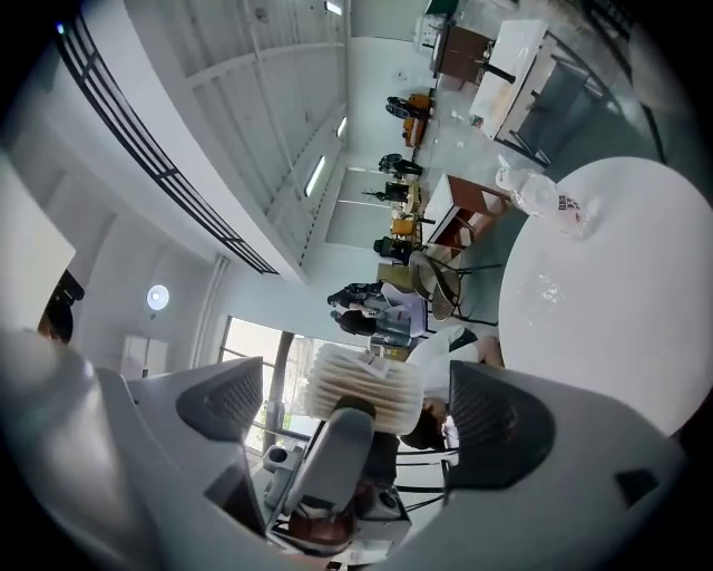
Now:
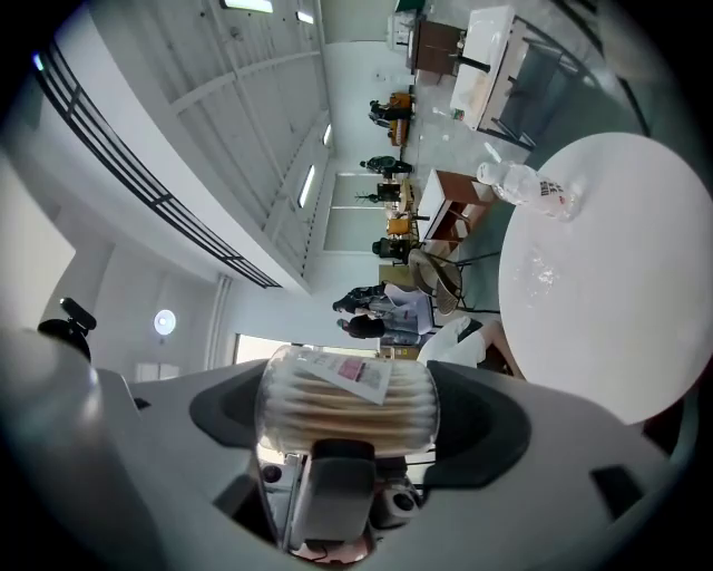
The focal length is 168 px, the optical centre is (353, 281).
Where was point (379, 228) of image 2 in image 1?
[383, 226]
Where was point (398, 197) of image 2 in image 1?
[405, 198]
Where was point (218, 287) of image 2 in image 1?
[215, 267]
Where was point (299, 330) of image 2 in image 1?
[291, 319]
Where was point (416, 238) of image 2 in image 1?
[418, 240]
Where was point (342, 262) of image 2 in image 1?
[342, 256]
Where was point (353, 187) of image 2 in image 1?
[362, 183]
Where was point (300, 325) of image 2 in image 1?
[293, 314]
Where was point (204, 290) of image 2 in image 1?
[200, 269]
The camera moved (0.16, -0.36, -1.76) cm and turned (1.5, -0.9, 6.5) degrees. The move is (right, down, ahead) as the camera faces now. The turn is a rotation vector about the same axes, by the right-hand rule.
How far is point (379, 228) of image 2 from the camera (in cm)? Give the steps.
Same point in image 1: (383, 226)
Lens distortion: small
Without the rotation = (383, 226) rotated by (-1.5, 0.9, -6.5) degrees = (379, 228)
Disparity in x = 379 − 379 = 0 px, too small to triangulate
Estimated depth ≈ 477.4 cm
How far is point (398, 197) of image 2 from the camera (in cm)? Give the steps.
Same point in image 1: (405, 198)
Lens distortion: small
Without the rotation = (405, 198) rotated by (-1.5, 0.9, -6.5) degrees = (398, 198)
Disparity in y = 198 − 197 = 1 px, too small to triangulate
Estimated depth ≈ 446.2 cm
